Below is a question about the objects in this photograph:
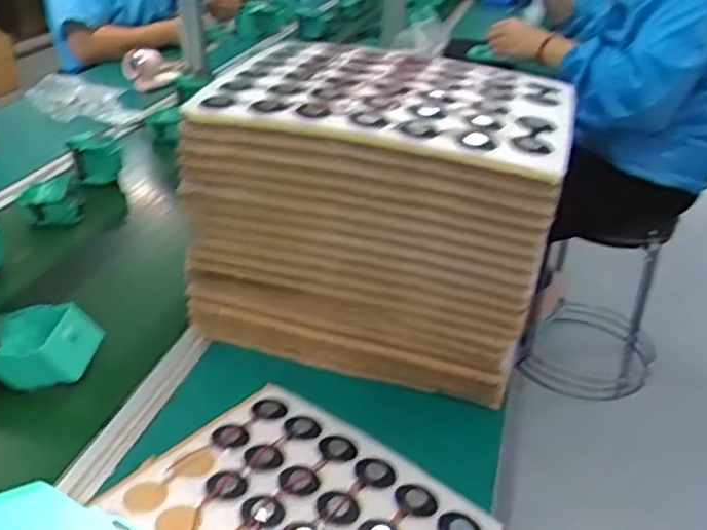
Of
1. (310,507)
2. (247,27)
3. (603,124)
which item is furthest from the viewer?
(247,27)

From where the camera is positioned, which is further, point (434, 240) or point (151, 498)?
point (434, 240)

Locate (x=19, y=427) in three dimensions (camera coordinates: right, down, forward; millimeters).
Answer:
(-308, 150, 623)

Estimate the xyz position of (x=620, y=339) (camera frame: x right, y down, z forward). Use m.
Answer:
(0.720, 0.202, 1.927)

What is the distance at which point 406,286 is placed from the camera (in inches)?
24.30

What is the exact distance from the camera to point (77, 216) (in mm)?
961

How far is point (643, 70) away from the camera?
1102mm

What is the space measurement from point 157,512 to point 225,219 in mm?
258

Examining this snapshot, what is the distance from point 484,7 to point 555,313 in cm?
88.8

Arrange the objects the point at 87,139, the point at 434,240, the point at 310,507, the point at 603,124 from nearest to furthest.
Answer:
the point at 310,507 → the point at 434,240 → the point at 87,139 → the point at 603,124

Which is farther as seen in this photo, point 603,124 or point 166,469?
point 603,124

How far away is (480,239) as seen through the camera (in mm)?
576

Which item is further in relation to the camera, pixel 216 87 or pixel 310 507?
pixel 216 87

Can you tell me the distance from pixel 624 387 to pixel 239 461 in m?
1.663

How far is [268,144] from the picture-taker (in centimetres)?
58.9

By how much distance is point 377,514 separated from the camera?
0.524 meters

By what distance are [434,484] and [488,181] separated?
0.241m

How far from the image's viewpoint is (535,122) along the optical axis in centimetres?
58.5

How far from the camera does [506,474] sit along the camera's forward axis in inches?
87.87

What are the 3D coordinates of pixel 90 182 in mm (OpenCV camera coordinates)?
(-412, -130, 1068)

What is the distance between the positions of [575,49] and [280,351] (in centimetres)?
79.1

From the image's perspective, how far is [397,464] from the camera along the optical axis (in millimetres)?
575

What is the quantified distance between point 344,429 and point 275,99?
0.291 m
